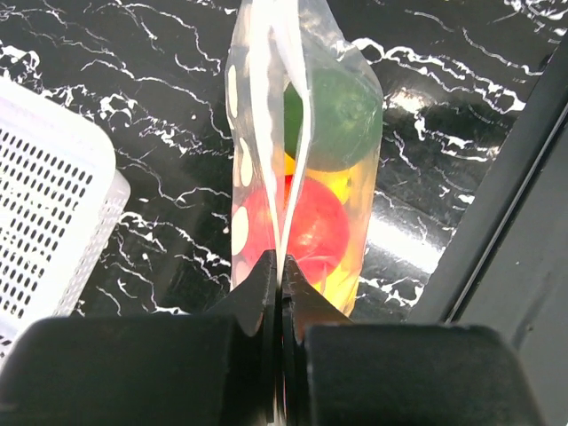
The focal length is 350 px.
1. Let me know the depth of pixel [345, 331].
roughly 3.4cm
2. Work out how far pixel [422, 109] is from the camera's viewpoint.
roughly 34.3cm
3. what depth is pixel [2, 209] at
roughly 37.3cm
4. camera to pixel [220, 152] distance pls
roughly 36.0cm
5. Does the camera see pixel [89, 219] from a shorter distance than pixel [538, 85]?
yes
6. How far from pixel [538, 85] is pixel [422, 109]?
roughly 11.4cm
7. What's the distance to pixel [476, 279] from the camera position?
roughly 32.6cm
